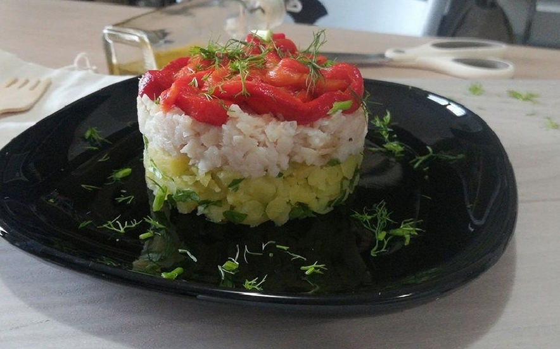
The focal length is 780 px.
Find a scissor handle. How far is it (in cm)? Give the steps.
Pixel: (450, 49)
Edges: (385, 53), (505, 47)
Span in pixels = sqrt((505 - 385)**2 + (53 - 47)**2) = 120 px
True span ~ 8.9 cm
Depth = focal length * true span / span in pixels = 780 * 8.9 / 120 = 57.9 cm
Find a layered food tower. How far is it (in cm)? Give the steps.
Pixel: (253, 131)
Edges: (145, 135), (365, 126)
Span in pixels = sqrt((365 - 145)**2 + (135 - 126)**2) = 220 px
True span ~ 9.6 cm
Depth = focal length * true span / span in pixels = 780 * 9.6 / 220 = 34.0 cm
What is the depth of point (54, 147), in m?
0.372
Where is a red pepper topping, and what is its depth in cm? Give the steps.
Pixel: (254, 81)
Edges: (140, 81), (363, 81)
Span in pixels = 363 - 140 = 223 px
True span ~ 9.6 cm
Depth = focal length * true span / span in pixels = 780 * 9.6 / 223 = 33.6 cm
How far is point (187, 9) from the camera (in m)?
0.563
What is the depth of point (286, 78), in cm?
33.4
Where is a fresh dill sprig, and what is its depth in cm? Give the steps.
Pixel: (382, 228)
Edges: (352, 214), (417, 234)
Span in pixels = sqrt((417 - 352)**2 + (234 - 214)**2) = 68 px
True span ~ 3.0 cm
Depth = focal length * true span / span in pixels = 780 * 3.0 / 68 = 34.4 cm
